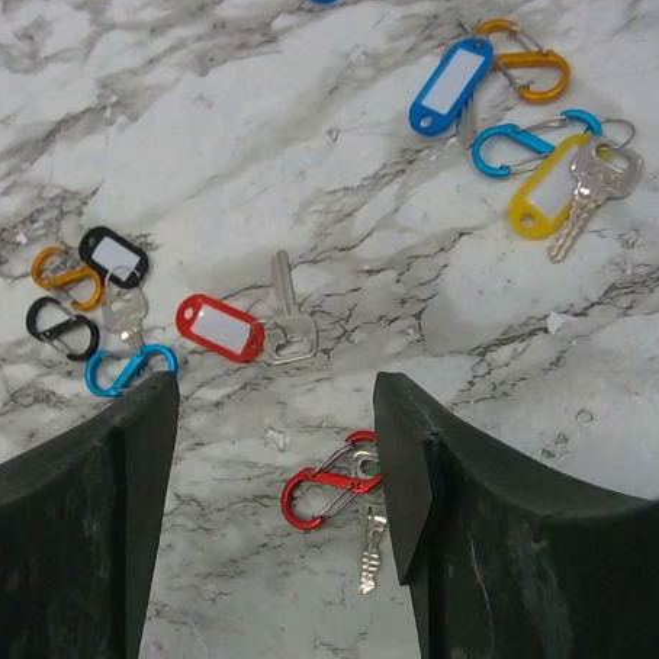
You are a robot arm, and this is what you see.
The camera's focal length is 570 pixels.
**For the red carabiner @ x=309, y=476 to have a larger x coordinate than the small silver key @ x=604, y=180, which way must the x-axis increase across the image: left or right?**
Left

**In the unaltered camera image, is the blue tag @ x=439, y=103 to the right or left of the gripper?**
Right

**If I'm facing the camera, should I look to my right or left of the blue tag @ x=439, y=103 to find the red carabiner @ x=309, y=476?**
Right

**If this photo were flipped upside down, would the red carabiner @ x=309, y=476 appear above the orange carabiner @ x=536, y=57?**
Yes

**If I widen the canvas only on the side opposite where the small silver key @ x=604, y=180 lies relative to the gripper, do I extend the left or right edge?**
Left

